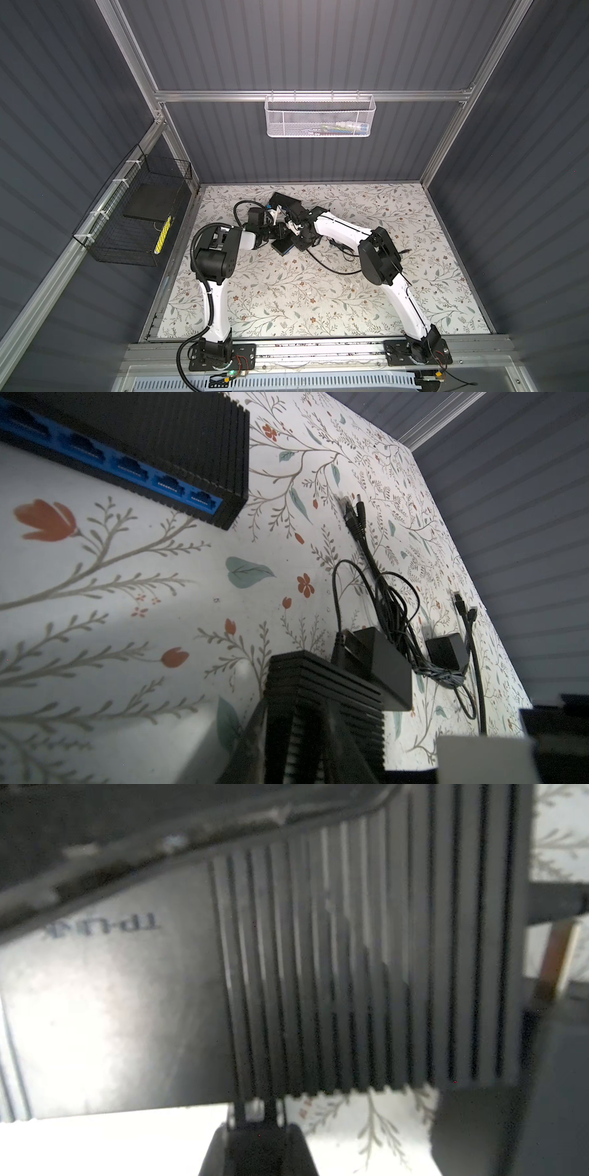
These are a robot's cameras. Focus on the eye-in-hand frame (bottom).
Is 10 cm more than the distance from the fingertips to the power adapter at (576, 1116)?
yes
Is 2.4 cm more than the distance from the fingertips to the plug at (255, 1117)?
yes
